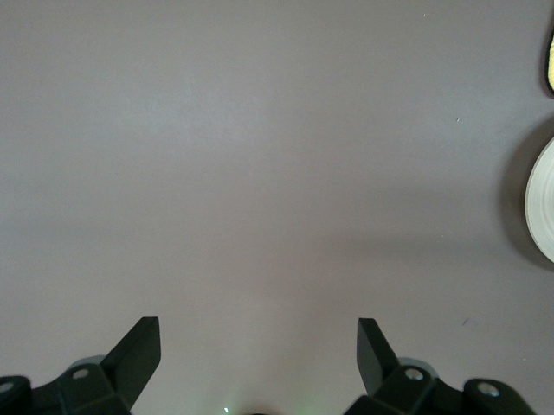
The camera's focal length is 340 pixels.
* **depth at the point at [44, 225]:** 66 centimeters
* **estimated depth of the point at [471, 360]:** 65 centimeters
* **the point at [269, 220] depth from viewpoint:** 63 centimeters
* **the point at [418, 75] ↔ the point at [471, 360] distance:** 55 centimeters
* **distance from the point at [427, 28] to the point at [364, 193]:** 29 centimeters
